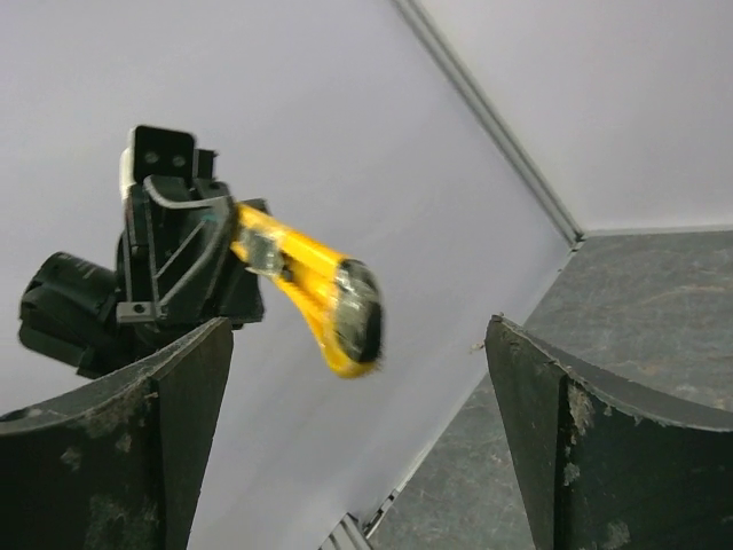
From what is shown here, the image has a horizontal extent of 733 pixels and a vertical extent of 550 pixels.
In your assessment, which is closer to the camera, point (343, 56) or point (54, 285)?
point (54, 285)

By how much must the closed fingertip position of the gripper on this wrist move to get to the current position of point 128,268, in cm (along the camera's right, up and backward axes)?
(-13.6, 2.2, -11.1)

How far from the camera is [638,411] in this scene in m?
0.075

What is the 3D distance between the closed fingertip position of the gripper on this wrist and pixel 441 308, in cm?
72.7

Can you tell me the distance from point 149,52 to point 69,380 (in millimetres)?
489

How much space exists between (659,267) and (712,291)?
0.350 ft

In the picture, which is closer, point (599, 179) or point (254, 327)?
point (254, 327)

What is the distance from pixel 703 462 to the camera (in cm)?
5.6

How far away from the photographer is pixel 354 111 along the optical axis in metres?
0.774

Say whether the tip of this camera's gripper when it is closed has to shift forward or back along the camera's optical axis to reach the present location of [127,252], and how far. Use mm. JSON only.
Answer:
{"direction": "forward", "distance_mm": 117}

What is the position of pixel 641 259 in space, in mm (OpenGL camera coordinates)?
(468, 27, -749)

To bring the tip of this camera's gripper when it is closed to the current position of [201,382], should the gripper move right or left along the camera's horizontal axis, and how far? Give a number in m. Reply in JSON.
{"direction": "left", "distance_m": 0.042}

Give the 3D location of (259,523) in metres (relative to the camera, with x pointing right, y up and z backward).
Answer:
(-0.177, -0.416, -0.747)

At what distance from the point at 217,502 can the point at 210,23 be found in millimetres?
754

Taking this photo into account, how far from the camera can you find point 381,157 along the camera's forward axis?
79.8 centimetres

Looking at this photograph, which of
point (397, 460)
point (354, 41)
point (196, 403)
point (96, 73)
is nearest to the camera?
point (196, 403)

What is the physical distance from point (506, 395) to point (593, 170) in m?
0.801

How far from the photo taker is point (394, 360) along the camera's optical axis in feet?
2.713

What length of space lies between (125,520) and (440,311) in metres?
0.801

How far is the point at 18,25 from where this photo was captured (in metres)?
0.590

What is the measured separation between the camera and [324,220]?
76.4cm

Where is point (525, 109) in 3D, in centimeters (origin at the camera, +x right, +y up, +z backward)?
(29.1, 30.2, -80.8)

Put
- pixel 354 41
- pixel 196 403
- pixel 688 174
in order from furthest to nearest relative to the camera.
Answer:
pixel 354 41 > pixel 688 174 > pixel 196 403

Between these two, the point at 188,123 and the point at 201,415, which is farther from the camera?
the point at 188,123

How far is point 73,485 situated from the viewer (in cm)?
6.6

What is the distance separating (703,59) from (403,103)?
17.22 inches

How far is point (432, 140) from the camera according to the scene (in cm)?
83.5
